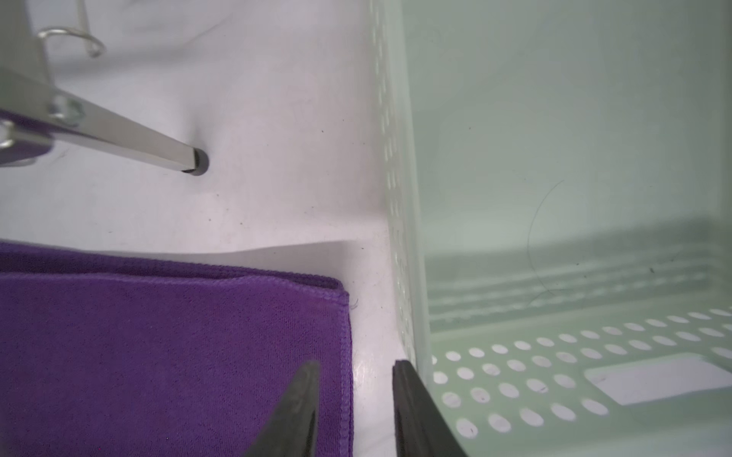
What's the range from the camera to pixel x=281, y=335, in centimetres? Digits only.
17
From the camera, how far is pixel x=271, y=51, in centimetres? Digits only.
16
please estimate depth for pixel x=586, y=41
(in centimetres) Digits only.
17
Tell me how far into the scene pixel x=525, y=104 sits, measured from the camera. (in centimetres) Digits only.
17
